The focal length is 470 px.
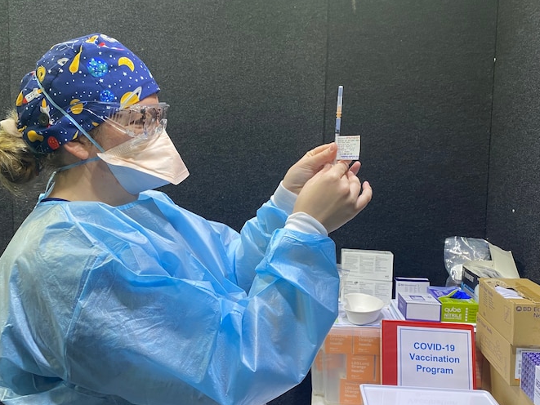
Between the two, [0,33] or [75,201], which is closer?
[75,201]

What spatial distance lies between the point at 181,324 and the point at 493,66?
1.58 metres

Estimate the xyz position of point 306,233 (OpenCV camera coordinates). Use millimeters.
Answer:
(63, 53, 815)

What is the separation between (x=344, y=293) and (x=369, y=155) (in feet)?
1.86

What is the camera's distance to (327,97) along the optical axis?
1.85 m

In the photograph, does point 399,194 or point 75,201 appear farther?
point 399,194

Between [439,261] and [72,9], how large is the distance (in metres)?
1.75

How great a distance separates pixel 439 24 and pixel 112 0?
1.26m

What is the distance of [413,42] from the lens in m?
1.79

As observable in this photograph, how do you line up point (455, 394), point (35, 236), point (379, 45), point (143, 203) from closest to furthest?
point (35, 236) < point (143, 203) < point (455, 394) < point (379, 45)

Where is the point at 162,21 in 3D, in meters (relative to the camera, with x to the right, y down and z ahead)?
(-0.42, -0.71, 1.85)

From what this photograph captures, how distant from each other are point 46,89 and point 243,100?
1074 millimetres

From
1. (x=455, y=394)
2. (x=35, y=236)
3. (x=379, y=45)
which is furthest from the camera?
(x=379, y=45)

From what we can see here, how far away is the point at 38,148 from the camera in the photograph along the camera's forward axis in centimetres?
88

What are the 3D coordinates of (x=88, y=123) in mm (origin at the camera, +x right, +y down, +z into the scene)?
(-337, -146, 868)

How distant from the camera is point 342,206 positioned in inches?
34.4

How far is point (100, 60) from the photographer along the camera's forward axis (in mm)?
882

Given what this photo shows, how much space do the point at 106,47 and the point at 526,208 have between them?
1268 millimetres

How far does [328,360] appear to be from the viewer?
1.35 meters

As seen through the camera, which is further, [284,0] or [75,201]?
[284,0]

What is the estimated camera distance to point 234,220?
6.29 feet

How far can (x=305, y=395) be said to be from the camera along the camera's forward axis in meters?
1.92

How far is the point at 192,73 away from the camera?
1.87m
